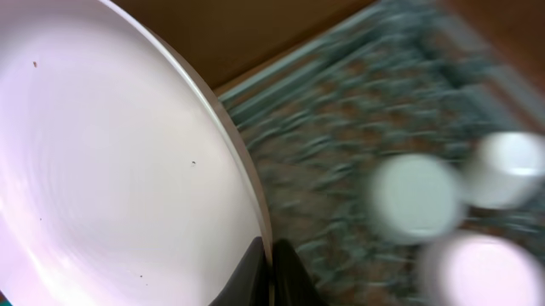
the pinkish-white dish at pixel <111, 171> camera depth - 5 in
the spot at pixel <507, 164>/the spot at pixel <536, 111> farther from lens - the spot at pixel <536, 111>
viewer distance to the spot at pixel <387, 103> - 17 in
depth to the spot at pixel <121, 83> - 4 in
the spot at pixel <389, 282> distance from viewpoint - 14 in
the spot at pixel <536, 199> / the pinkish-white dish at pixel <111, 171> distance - 20 in
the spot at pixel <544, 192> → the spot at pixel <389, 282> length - 10 in
